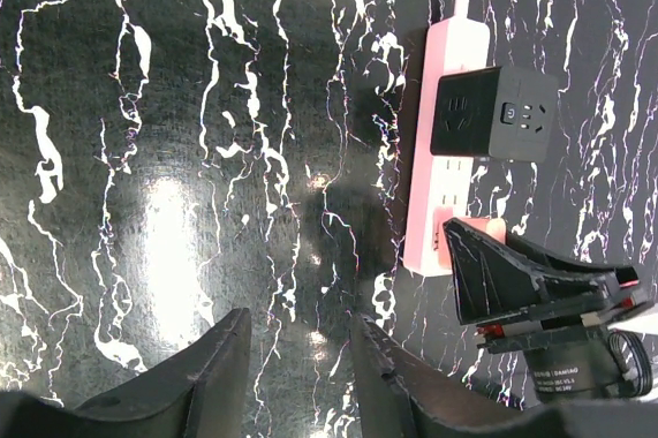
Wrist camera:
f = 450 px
Input: Which half of the photo should I crop off to remove the plug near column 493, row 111, right or left?
Output: right
Input: If the camera pans left, does the pink power strip leave the frame earlier or later than whatever is at the centre right now?
Output: earlier
